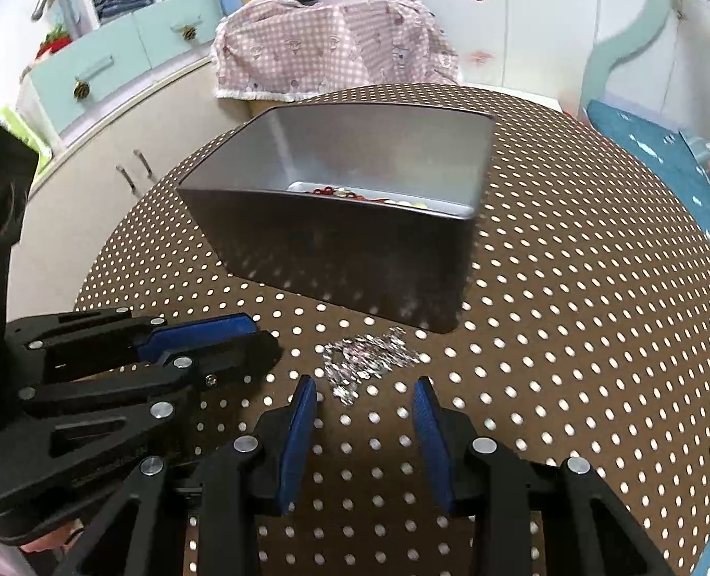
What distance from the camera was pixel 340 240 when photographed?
122mm

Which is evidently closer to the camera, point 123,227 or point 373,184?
point 373,184

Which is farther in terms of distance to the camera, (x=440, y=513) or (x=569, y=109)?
(x=569, y=109)

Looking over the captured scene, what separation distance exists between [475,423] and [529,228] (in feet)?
0.413

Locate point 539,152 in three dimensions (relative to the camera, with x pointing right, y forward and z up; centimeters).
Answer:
(16.1, 23.2, 12.2)

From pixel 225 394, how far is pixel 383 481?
85 millimetres

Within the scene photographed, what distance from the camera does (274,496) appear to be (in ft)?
0.197

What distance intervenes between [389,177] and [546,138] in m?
0.184

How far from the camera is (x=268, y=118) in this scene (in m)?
0.188

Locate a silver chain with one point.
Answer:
(364, 356)

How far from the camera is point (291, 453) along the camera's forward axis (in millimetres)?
77

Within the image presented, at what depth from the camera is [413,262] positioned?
4.51 inches

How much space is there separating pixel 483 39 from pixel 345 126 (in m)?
1.425

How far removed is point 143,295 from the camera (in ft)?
0.643

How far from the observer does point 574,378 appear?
11.8 centimetres

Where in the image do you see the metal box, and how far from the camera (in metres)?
[343, 247], 0.125 metres

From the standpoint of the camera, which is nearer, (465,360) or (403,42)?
(465,360)

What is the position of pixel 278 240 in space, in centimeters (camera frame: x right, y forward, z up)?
(-3.4, 14.0, 2.1)

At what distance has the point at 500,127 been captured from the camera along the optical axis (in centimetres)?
26.5
